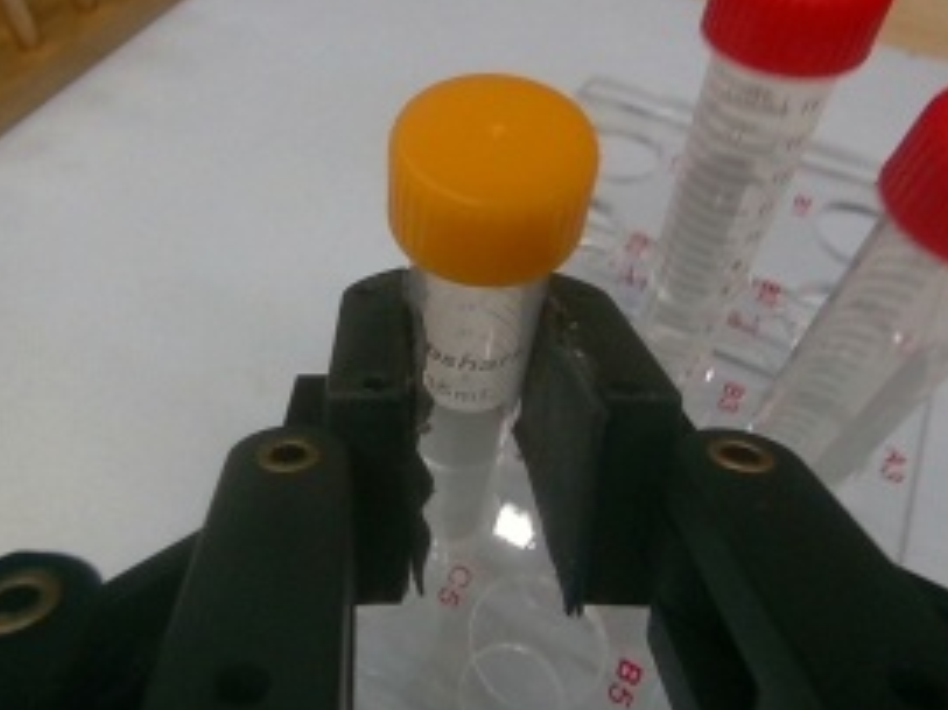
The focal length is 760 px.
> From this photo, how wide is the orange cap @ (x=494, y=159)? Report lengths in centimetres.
About 1.6 cm across.
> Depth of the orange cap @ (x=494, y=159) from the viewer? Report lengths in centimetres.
Roughly 5.9 cm from the viewpoint.
